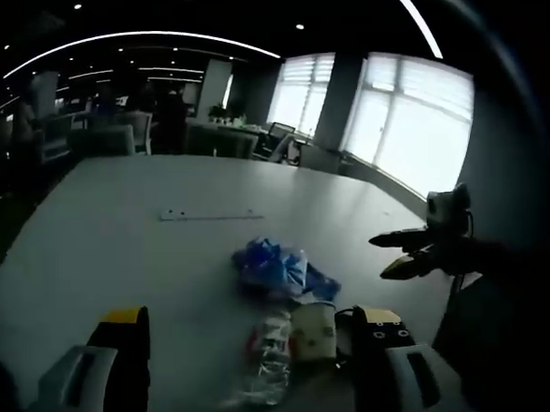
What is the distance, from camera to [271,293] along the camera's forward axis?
0.30 meters

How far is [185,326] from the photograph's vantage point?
0.21 meters

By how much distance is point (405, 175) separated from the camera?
191.9 centimetres

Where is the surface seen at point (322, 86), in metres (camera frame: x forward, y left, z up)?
(3.006, -0.915, 2.206)

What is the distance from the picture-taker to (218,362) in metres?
0.18

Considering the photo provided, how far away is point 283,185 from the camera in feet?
2.44

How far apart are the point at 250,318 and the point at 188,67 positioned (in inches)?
232.44

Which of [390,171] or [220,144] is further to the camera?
[390,171]

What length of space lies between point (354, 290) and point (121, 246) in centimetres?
49.4

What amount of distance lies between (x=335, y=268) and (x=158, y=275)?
362 mm

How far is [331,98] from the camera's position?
277.0cm

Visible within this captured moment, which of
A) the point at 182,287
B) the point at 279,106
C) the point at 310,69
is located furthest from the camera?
the point at 279,106

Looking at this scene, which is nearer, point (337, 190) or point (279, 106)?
point (337, 190)

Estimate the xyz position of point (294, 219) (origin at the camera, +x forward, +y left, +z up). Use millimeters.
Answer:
(545, -55, -38)

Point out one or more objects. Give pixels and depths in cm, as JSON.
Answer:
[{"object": "tissue pack", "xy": [273, 266], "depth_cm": 30.3}, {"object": "strip", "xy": [209, 216], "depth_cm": 46.5}]

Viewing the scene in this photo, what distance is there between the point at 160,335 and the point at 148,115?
2.40m

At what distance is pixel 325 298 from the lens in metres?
0.32

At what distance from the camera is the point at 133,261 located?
0.28 meters
